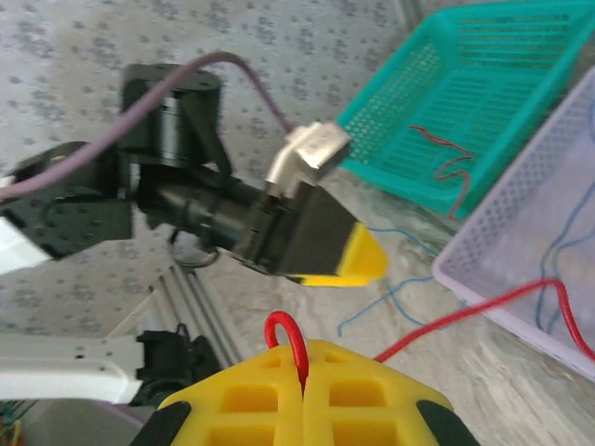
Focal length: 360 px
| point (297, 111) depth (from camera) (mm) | 750 |
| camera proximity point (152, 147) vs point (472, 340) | point (152, 147) |
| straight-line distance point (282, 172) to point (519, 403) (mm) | 324 |
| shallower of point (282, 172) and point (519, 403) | point (282, 172) |
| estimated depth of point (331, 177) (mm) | 673 |
